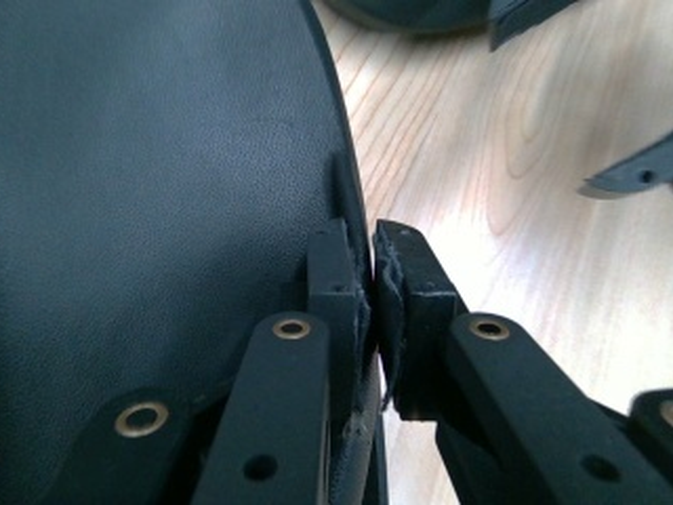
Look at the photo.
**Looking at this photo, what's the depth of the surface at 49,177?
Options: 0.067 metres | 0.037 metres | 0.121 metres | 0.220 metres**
0.121 metres

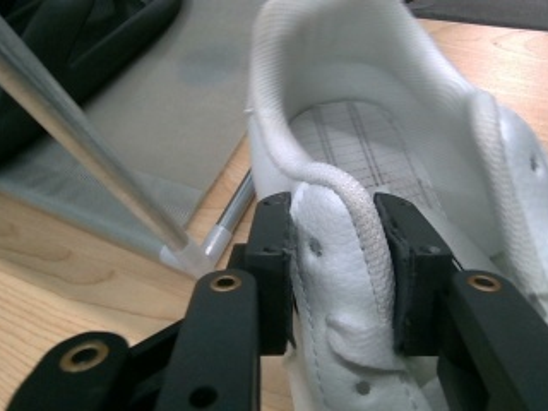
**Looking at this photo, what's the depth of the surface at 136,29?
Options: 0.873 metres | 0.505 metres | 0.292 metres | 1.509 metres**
0.292 metres

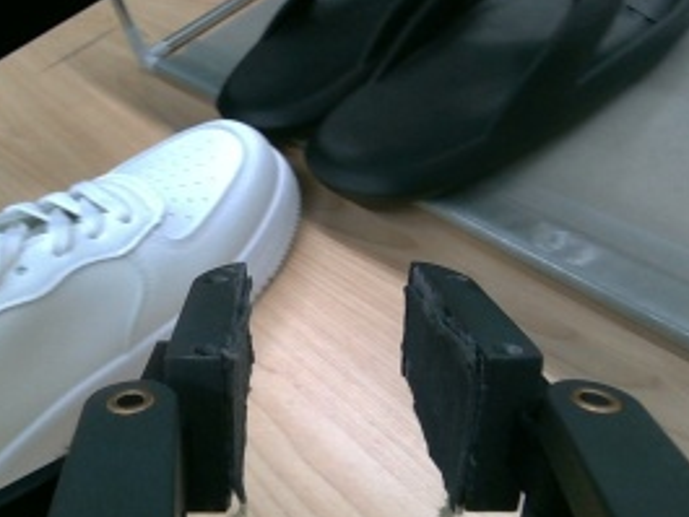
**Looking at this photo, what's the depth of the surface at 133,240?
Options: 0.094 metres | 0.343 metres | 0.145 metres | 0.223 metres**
0.223 metres

